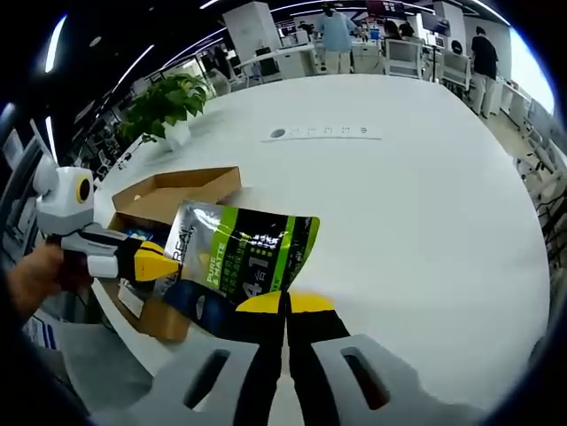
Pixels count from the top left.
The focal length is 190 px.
Taking depth into account, the spot at (336,63) and the spot at (351,264) are 273.0 centimetres apart.
Seen from the camera, the open shoe box at pixel (168,197) lies at a depth of 33.9 centimetres.
In this photo, of the spot at (360,64) and the bare white tabletop at pixel (415,204), the more distant one is the spot at (360,64).
